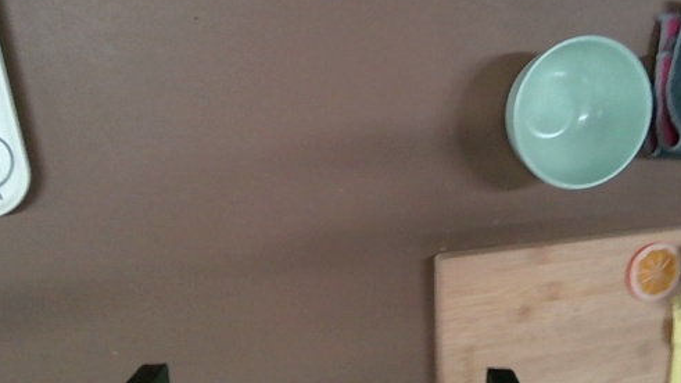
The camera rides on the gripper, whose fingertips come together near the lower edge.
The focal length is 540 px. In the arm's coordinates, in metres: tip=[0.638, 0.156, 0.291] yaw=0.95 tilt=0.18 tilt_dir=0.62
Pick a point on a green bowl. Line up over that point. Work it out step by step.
Green bowl: at (580, 111)
Going straight down, the gripper lands at: (291, 197)
Error right in the picture ≈ 0.248 m
Error up in the picture ≈ 0.067 m
Picture right, in the arm's axes = (cos(yaw), sin(yaw)) = (cos(0.95), sin(0.95)) = (0.582, 0.813)
Picture up, in the arm's axes = (-sin(yaw), cos(yaw)) = (-0.813, 0.582)
Move = error right × picture right + error up × picture up = 0.248 × (0.582, 0.813) + 0.067 × (-0.813, 0.582) = (0.090, 0.241) m
Goal = tip + move = (0.638, 0.156) + (0.090, 0.241) = (0.728, 0.397) m
Distance to move = √(0.090² + 0.241²) = 0.257 m
Lined up before the move (within 0.02 m)? 0.257 ≥ 0.02, so no
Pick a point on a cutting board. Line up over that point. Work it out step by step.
Cutting board: at (573, 350)
Going straight down, the gripper lands at: (291, 197)
Error right in the picture ≈ 0.262 m
Error up in the picture ≈ -0.160 m
Picture right, in the arm's axes = (cos(yaw), sin(yaw)) = (cos(0.95), sin(0.95)) = (0.582, 0.813)
Picture up, in the arm's axes = (-sin(yaw), cos(yaw)) = (-0.813, 0.582)
Move = error right × picture right + error up × picture up = 0.262 × (0.582, 0.813) + (-0.160) × (-0.813, 0.582) = (0.283, 0.120) m
Goal = tip + move = (0.638, 0.156) + (0.283, 0.120) = (0.921, 0.276) m
Distance to move = √(0.283² + 0.120²) = 0.307 m
Lined up before the move (within 0.02 m)? 0.307 ≥ 0.02, so no
